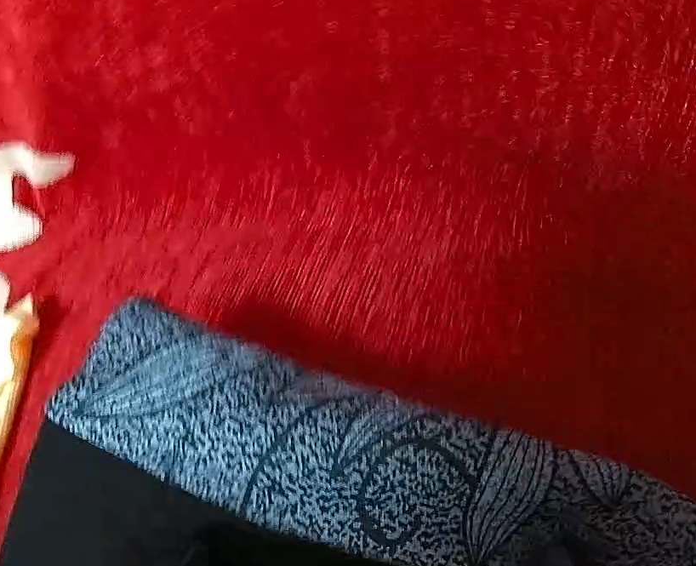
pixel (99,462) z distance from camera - 12.6 cm
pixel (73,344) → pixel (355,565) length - 15.2 cm
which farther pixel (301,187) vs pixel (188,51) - pixel (301,187)
